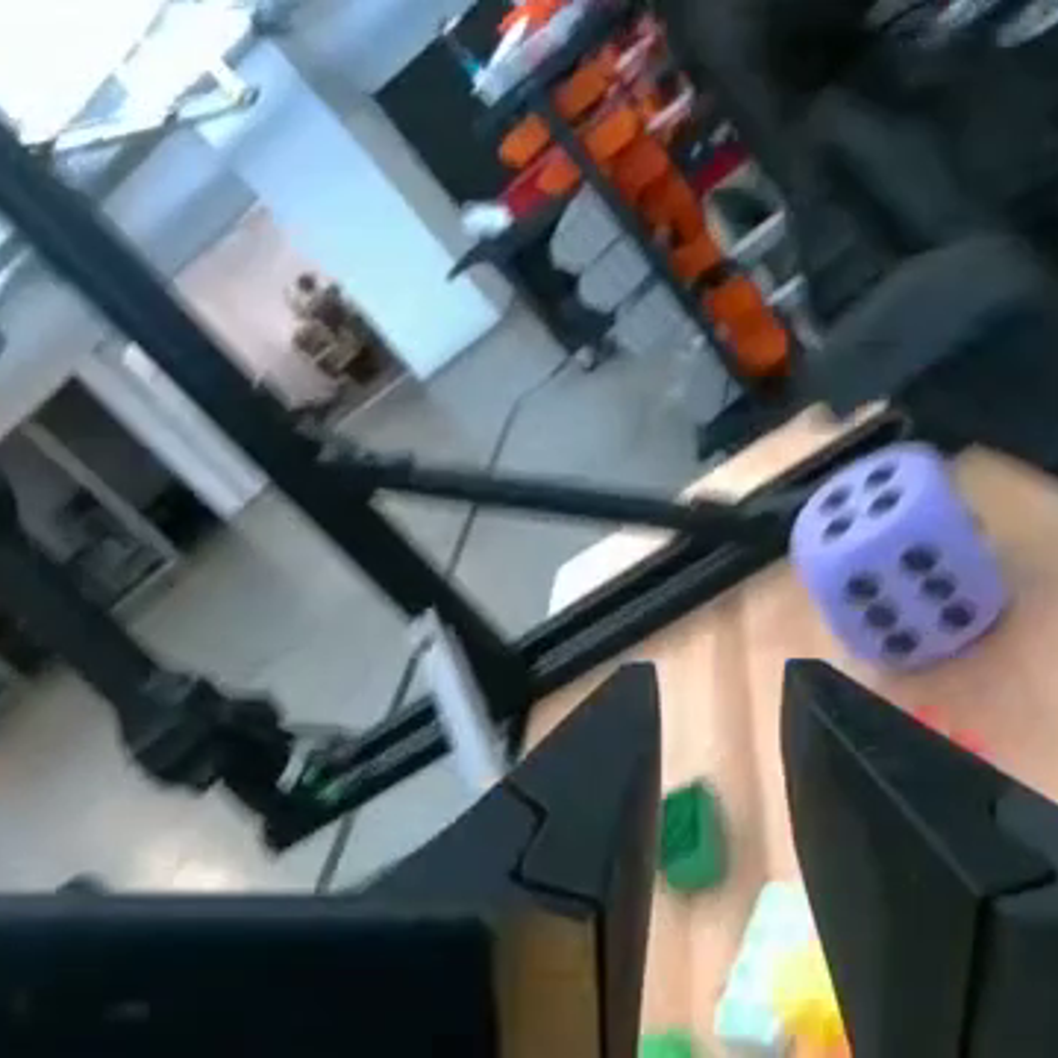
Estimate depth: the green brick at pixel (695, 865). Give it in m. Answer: About 0.443 metres.
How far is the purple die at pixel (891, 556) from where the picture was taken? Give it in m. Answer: About 0.434 metres.
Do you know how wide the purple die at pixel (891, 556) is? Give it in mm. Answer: About 81 millimetres.
